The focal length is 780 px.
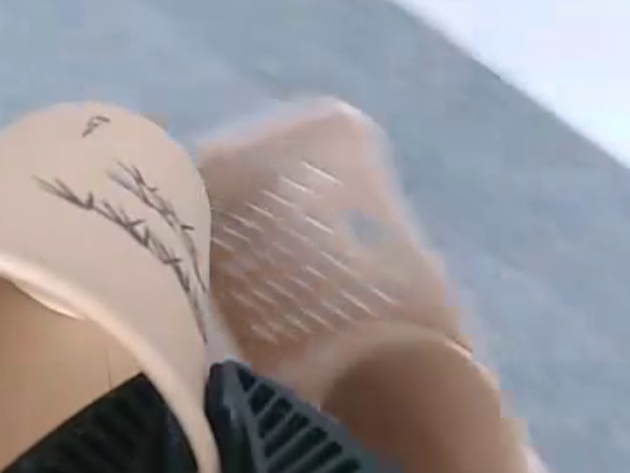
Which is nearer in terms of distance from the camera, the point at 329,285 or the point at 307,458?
the point at 307,458

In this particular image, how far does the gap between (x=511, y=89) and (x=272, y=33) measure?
163 mm

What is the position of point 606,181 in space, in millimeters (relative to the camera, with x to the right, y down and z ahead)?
(188, -36, 518)

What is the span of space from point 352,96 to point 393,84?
3.1 cm

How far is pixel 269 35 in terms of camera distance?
0.431m

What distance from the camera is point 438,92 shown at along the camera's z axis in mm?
474

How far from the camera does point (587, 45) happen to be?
0.456 m

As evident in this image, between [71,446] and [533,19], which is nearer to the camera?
[71,446]

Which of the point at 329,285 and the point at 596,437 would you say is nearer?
the point at 329,285

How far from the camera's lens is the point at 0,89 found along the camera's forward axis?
1.165 feet

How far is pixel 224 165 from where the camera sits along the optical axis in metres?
0.252

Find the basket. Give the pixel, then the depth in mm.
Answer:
(302,226), 289 mm

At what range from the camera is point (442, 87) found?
47.6 centimetres

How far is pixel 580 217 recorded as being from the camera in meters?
0.500

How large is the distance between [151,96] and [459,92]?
193 mm

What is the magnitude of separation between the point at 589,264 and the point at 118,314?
44.0 cm

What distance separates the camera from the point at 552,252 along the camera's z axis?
1.583 ft

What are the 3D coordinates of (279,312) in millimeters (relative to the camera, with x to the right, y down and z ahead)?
(-15, 32, 326)
